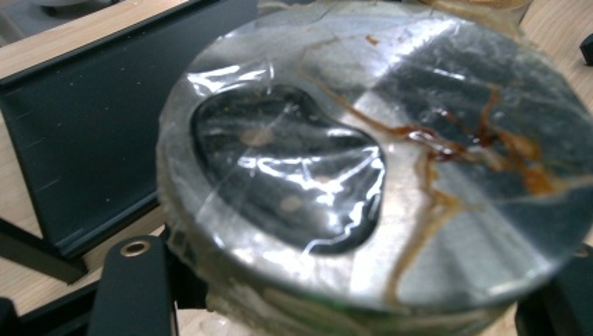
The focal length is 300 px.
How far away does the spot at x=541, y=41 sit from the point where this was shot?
~0.261 metres
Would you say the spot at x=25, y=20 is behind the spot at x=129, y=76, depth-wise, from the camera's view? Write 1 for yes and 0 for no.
1
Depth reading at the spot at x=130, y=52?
~0.268 metres
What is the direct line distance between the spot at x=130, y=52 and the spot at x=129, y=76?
~0.037 metres
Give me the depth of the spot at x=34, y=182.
~0.186 metres
